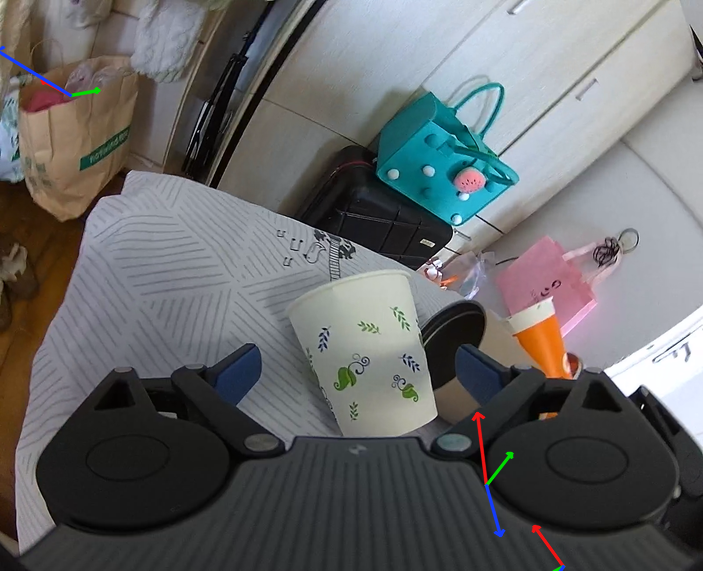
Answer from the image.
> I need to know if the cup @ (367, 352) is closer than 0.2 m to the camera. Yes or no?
yes
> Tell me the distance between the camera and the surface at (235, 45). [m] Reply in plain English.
From the look of it, the surface at (235, 45) is 0.765 m from the camera.
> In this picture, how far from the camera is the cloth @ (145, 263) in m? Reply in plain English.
The cloth @ (145, 263) appears at a camera distance of 0.148 m.
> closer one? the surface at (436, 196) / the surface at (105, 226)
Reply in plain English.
When the surface at (436, 196) and the surface at (105, 226) are compared by distance to the camera, the closer is the surface at (105, 226).
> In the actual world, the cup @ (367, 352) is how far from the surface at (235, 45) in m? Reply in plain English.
The surface at (235, 45) lies at a distance from the cup @ (367, 352) of about 1.015 m.
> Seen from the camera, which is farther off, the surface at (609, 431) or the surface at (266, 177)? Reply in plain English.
Of the surface at (609, 431) and the surface at (266, 177), the more distant from the viewpoint is the surface at (266, 177).
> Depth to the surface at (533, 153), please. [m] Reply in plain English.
The surface at (533, 153) appears at a camera distance of 0.902 m.
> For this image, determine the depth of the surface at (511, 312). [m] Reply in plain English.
In camera coordinates, the surface at (511, 312) has a depth of 1.014 m.
